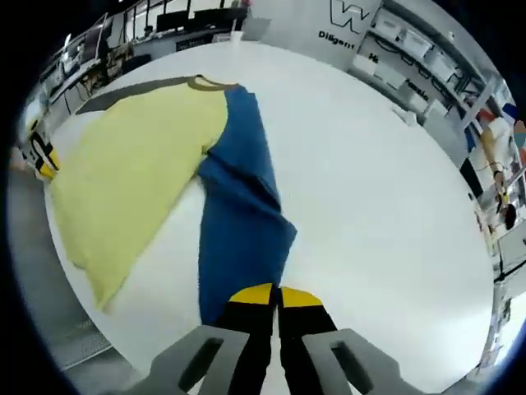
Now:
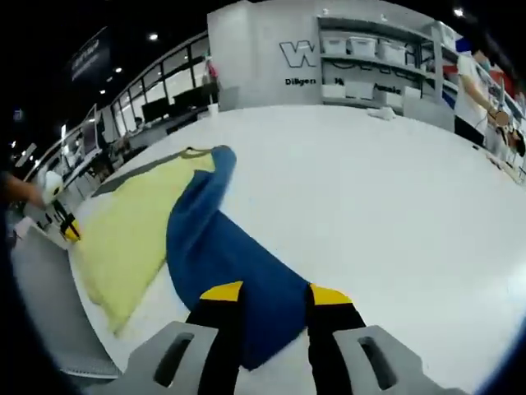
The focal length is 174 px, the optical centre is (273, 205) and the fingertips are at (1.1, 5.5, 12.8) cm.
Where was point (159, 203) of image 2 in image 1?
[158, 141]
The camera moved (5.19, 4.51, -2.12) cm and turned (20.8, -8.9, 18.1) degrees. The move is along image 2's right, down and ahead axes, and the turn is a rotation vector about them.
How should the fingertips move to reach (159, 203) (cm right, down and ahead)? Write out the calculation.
In image 1: (158, 141)
Lens distortion: too large to triangulate
Estimated depth ≈ 25.7 cm
Right of the camera ≈ -19.8 cm
Down from the camera ≈ -0.4 cm
From the fingertips = (right, down, depth) - fingertips = (-19.8, -0.4, 25.7) - (1.1, 5.5, 12.8) = (-20.9, -5.9, 12.9) cm
Between the fingers? no
